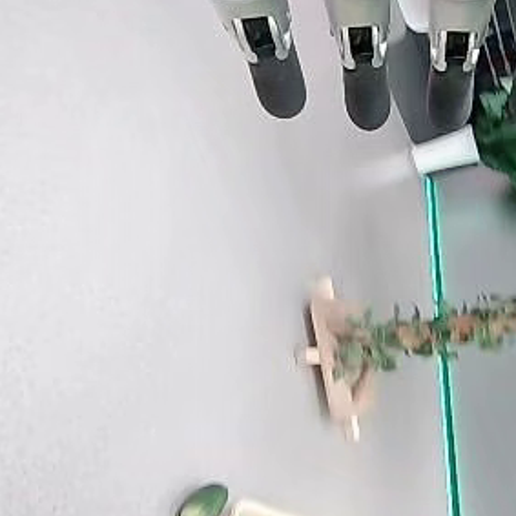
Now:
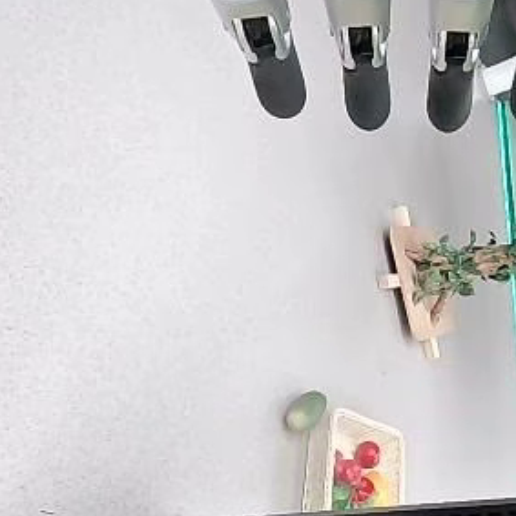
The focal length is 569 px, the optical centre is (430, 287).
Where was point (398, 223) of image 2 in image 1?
[321, 295]
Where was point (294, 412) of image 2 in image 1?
[189, 508]
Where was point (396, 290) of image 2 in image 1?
[315, 367]
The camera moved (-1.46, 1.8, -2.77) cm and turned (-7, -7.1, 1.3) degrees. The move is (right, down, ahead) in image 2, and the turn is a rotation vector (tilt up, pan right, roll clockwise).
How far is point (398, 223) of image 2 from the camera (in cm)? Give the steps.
In image 1: (321, 295)
Lens distortion: small
Without the rotation = (321, 295) rotated by (7, 7.1, -1.3) degrees = (392, 227)
Disparity in x = 392 - 398 = -6 px, too small to triangulate
Depth ≈ 150.8 cm
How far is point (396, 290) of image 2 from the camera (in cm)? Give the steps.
In image 1: (315, 367)
Lens distortion: small
Without the rotation = (315, 367) rotated by (7, 7.1, -1.3) degrees = (389, 298)
Disparity in y = 298 - 290 = 8 px, too small to triangulate
Depth ≈ 140.9 cm
